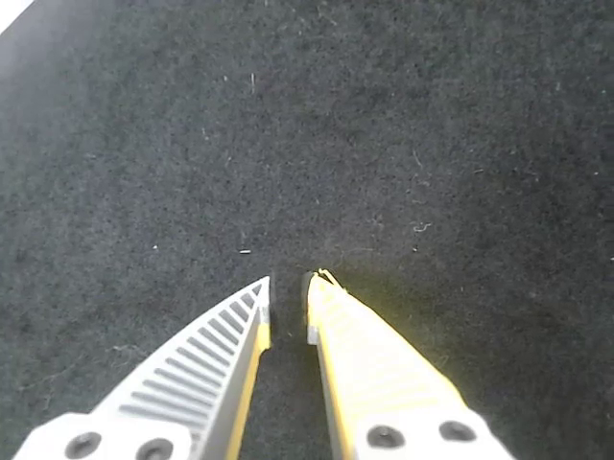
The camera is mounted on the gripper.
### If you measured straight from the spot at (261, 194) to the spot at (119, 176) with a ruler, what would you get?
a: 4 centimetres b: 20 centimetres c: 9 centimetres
a

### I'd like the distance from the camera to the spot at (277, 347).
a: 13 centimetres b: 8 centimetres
a

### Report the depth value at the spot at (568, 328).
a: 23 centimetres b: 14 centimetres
b

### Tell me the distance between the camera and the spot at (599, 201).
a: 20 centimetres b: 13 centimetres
b

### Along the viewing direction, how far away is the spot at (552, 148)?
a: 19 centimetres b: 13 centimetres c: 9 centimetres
b

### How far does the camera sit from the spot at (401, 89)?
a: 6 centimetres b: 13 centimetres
b

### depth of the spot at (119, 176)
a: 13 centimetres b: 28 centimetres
a

